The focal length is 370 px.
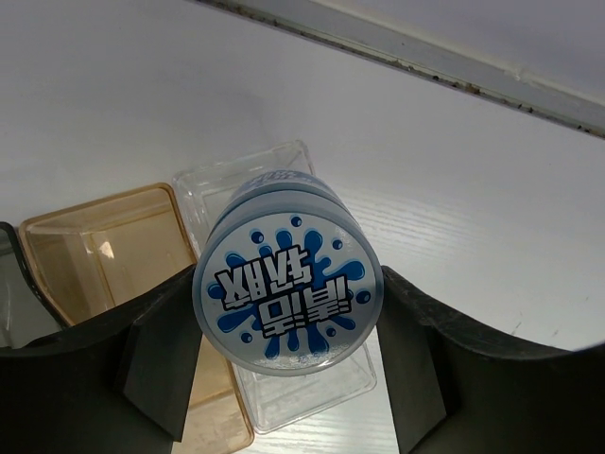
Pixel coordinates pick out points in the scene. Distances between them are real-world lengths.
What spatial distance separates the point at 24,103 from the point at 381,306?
273mm

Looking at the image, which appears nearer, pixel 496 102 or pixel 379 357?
pixel 379 357

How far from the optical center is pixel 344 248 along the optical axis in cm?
12.0

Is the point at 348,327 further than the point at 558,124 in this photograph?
No

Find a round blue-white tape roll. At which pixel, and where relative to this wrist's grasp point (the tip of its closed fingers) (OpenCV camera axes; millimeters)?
[288,284], offset (0, 1, -28)

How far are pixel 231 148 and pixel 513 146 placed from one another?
0.805 feet

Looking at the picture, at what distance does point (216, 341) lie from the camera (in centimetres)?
12.6

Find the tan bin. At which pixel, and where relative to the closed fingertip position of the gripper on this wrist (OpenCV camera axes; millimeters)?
(104, 255), offset (-134, 0, 106)

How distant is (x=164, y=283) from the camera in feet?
0.398

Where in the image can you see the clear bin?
[312, 401]

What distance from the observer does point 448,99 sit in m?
0.312

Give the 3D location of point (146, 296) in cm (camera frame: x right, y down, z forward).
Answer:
(-4.6, 1.9, 10.7)

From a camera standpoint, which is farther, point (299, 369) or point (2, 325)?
point (2, 325)

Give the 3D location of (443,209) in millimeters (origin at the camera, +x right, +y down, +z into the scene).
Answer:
(117, -19, 310)

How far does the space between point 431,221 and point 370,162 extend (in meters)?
0.072

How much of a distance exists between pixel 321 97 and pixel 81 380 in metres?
0.267

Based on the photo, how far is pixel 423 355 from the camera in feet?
0.289

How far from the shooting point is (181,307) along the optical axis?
115 mm

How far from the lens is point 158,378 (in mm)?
97

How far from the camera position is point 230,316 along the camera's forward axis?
4.88 inches
